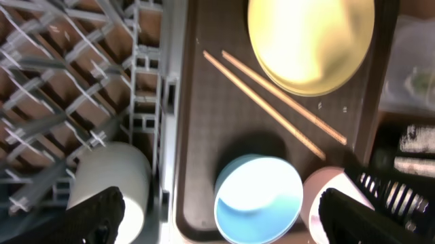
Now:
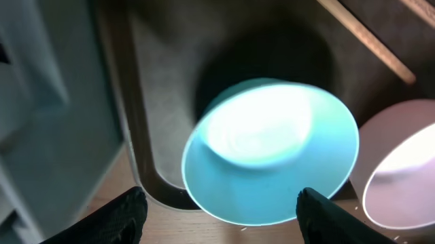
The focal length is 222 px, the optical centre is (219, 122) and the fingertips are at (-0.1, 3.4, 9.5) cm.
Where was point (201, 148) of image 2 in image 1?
[218, 200]
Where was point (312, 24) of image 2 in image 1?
[274, 130]
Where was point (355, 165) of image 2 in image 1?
[303, 208]
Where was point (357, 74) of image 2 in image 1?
[298, 154]
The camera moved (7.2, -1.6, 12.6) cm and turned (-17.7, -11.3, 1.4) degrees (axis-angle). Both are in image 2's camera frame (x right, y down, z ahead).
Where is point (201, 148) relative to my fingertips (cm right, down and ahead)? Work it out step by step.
Same point in image 1: (218, 200)
Lens distortion: small
Without the rotation = (218, 200) rotated by (17.7, 11.3, -1.4) degrees = (262, 128)
Disparity in x = 262 − 201 = 61 px
Pixels from centre = 262 − 219 = 43 px
Depth = (focal length × move right − pixels from centre × move ahead) / disparity = (222 × 7.2 − 43 × 12.6) / 61 = (1598.4 − 541.8) / 61 = 1056.6 / 61 = 17.3 cm
Right of the camera = (x − centre x) × depth / focal length = (201 − 219) × 17.3 / 222 = -1.4 cm
Down from the camera = (y − centre y) × depth / focal length = (148 − 122) × 17.3 / 222 = 2.0 cm
From the fingertips = (right, down, depth) − fingertips = (-1.4, 2.0, 17.3) − (-0.1, 3.4, 9.5) = (-1.3, -1.4, 7.8) cm
Would the fingertips close on that exact spot? no
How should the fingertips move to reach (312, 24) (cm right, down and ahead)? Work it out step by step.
Same point in image 1: (274, 130)
Lens distortion: small
Without the rotation = (274, 130) rotated by (17.7, 11.3, -1.4) degrees = (327, 55)
Disparity in y = 55 − 24 = 31 px
Pixels from centre = 55 − 122 = -67 px
Depth = (focal length × move down − pixels from centre × move ahead) / disparity = (222 × (-1.6) − (-67) × 12.6) / 31 = (-355.2 − (-844.2)) / 31 = 489 / 31 = 15.8 cm
Right of the camera = (x − centre x) × depth / focal length = (312 − 219) × 15.8 / 222 = 6.6 cm
Down from the camera = (y − centre y) × depth / focal length = (24 − 122) × 15.8 / 222 = -7.0 cm
From the fingertips = (right, down, depth) − fingertips = (6.6, -7.0, 15.8) − (-0.1, 3.4, 9.5) = (6.7, -10.4, 6.3) cm
Would the fingertips close on that exact spot? no
